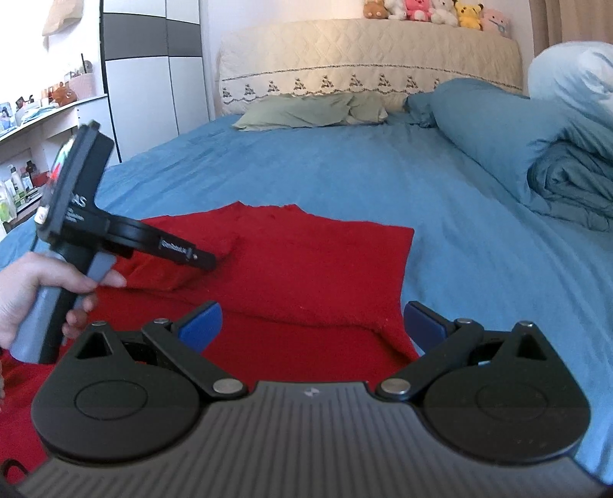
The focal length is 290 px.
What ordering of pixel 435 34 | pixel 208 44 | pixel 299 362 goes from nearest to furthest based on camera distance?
pixel 299 362
pixel 435 34
pixel 208 44

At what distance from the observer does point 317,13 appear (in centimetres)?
137.8

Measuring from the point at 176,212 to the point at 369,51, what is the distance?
1321 mm

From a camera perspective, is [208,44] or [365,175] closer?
[365,175]

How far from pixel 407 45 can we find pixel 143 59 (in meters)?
1.39

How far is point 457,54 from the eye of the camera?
1.14m

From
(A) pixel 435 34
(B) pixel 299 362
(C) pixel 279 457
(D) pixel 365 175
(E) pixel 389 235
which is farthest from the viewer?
(A) pixel 435 34

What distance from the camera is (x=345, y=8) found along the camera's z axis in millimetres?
1336

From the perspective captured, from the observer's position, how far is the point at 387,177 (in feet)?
1.92

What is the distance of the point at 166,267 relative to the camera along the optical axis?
0.31 meters

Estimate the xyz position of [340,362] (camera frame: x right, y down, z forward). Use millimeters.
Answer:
(22, 91, 205)

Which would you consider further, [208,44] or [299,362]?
[208,44]

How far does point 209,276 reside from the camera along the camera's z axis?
0.31 m

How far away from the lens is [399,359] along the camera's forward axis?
0.665 feet

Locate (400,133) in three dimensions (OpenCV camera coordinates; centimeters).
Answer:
(34.1, -43.1, 101.7)

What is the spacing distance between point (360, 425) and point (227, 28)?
7.119 ft

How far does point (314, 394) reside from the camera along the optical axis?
57mm

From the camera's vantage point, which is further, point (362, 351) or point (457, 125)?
point (457, 125)

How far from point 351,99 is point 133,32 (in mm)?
1222

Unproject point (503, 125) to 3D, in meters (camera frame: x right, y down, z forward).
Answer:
(0.385, -0.239, 0.446)

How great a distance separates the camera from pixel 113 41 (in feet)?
2.70

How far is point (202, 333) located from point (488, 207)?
1.558 ft

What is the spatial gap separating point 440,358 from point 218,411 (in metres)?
0.06
